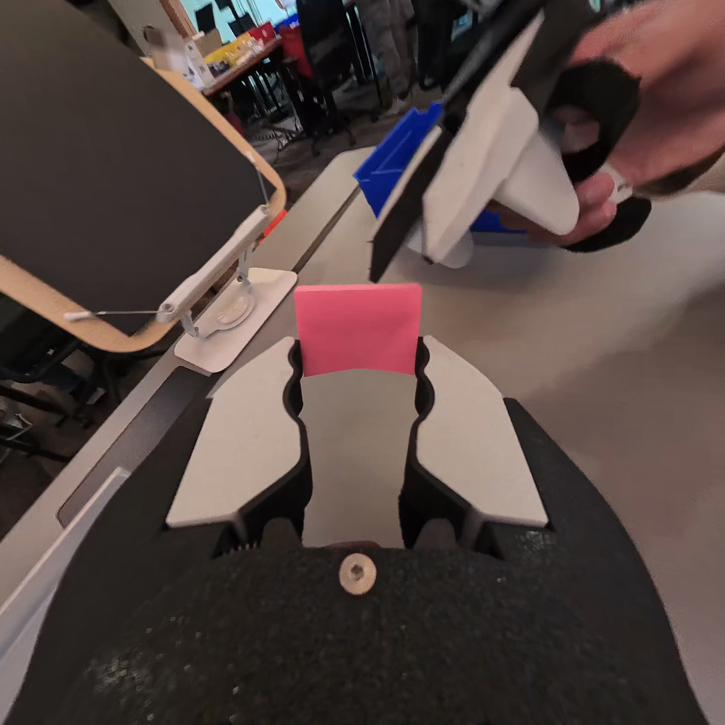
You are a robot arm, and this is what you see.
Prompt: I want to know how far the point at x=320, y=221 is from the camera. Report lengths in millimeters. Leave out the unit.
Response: 644

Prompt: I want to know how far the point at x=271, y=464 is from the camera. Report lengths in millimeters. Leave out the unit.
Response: 71

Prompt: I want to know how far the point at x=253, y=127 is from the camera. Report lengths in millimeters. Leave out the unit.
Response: 4491

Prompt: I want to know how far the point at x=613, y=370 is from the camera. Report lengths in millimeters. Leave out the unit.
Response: 274

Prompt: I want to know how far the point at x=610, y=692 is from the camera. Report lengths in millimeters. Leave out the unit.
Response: 38

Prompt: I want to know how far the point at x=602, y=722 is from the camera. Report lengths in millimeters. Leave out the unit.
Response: 36

